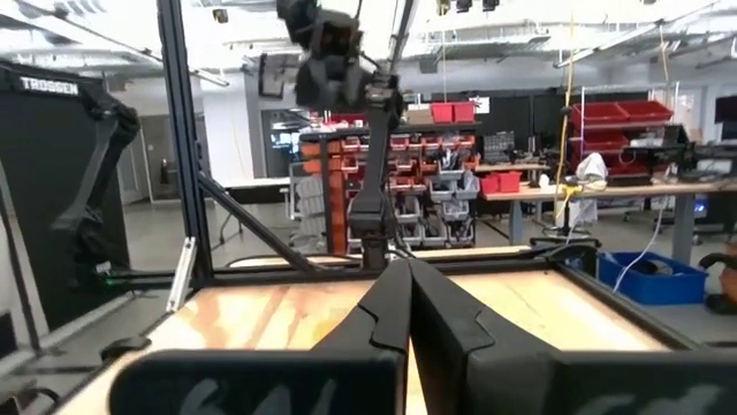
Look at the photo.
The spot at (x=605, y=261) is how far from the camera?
The camera is 2.53 m from the spot at (x=605, y=261).
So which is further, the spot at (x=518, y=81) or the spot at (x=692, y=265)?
The spot at (x=518, y=81) lies farther out.
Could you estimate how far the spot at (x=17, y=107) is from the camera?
It's 2.16 m away.
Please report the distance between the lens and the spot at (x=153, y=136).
I'd say 4.62 m.
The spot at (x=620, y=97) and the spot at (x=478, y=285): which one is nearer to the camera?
The spot at (x=478, y=285), it seems.
